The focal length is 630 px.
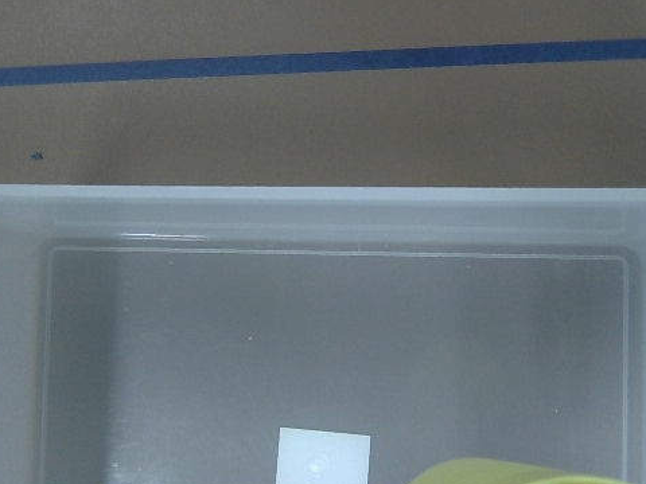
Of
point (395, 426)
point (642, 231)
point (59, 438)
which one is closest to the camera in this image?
point (642, 231)

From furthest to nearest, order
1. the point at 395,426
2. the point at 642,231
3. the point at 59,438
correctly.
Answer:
the point at 59,438, the point at 395,426, the point at 642,231

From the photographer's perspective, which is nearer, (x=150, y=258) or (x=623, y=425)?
(x=623, y=425)

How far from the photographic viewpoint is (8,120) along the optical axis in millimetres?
342

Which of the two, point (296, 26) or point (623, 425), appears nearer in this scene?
point (623, 425)

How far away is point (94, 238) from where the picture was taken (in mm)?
328

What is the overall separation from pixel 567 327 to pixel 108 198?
0.694 feet

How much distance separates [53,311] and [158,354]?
61 millimetres

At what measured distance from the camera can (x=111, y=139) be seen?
33.4 centimetres

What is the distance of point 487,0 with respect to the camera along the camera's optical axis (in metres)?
0.31

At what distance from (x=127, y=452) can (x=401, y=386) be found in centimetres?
14.3

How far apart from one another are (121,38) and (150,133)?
0.05 m

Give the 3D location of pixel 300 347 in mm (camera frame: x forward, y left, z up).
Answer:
(310, 11, -53)

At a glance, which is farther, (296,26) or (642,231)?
(296,26)

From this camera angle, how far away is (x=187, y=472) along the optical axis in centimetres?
31.2

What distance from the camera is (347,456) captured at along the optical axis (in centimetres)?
30.2

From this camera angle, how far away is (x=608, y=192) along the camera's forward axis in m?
0.20

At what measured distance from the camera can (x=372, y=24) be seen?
32.0 cm

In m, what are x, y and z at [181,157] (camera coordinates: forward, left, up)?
(0.328, 0.073, 0.043)

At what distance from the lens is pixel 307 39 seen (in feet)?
1.06

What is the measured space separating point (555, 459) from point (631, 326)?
73 mm

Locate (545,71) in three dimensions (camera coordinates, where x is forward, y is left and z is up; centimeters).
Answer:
(30.6, -10.9, 8.3)
